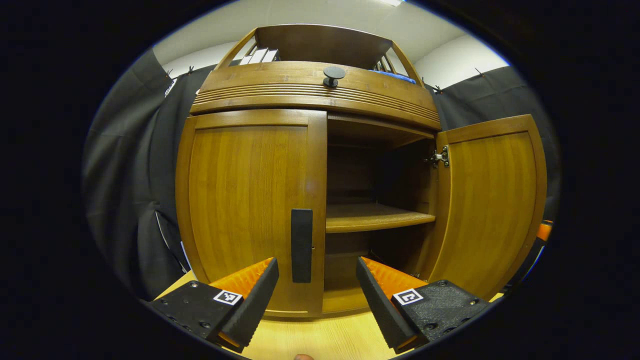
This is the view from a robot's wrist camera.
The black knob at (333, 74) — depth?
(A) 404 millimeters
(B) 216 millimeters
(B)
In terms of distance to the camera, which is greater: the black vertical handle at (301, 245) or the bare shelf at (375, 217)?
(A) the bare shelf
(B) the black vertical handle
(A)
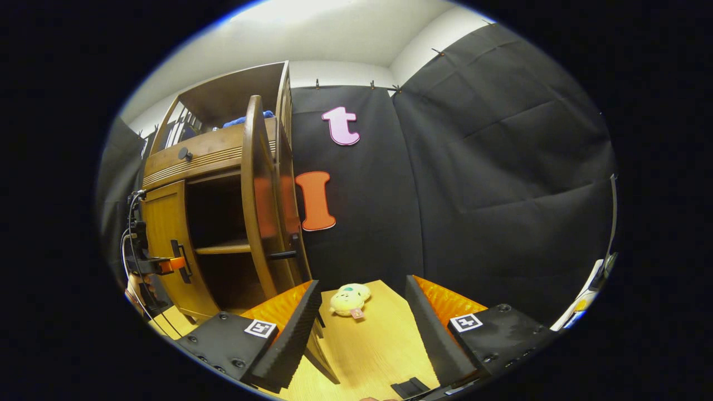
The small plush toy at (348, 301) — depth?
(A) 1057 millimeters
(B) 531 millimeters
(B)
In terms of distance to the camera, which is greater: the spot at pixel (410, 332) or the spot at pixel (399, 175)?
(A) the spot at pixel (410, 332)
(B) the spot at pixel (399, 175)
(B)
